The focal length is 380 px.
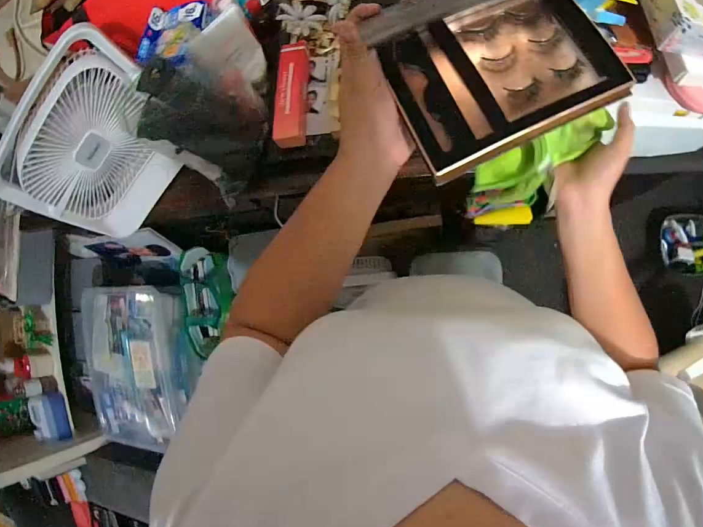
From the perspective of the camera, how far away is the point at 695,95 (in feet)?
1.044

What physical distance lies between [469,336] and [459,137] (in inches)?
5.22

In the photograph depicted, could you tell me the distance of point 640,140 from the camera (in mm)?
480

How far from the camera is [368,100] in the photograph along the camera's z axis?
250mm

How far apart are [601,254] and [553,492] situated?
0.748ft

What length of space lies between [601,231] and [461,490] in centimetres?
25.7

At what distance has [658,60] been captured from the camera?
355 millimetres

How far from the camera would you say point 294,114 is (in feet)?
1.655

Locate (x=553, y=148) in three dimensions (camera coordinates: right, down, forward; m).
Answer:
(0.165, -0.095, 0.269)

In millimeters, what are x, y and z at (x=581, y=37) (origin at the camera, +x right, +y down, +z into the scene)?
(163, -170, 206)

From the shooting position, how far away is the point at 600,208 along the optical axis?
28.3 centimetres

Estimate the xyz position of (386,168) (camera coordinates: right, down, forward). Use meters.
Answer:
(0.026, -0.074, 0.289)

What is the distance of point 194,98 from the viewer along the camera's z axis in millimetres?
442

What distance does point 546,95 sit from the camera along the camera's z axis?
0.221m

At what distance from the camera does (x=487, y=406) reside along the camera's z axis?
203mm
